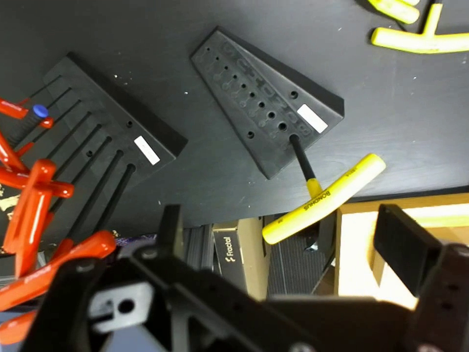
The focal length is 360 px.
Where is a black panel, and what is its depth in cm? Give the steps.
Pixel: (259, 120)
Endpoints: (214, 29), (310, 145)
Size in pixels = √((310 - 214)² + (145 - 29)²) = 151 px
Real size ≈ 19.4 cm
Depth = focal length · real size / size in pixels = 360 · 19.4 / 151 = 46.3 cm
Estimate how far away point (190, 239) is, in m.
0.652
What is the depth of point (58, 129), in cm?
52.0
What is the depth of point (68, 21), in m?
0.455
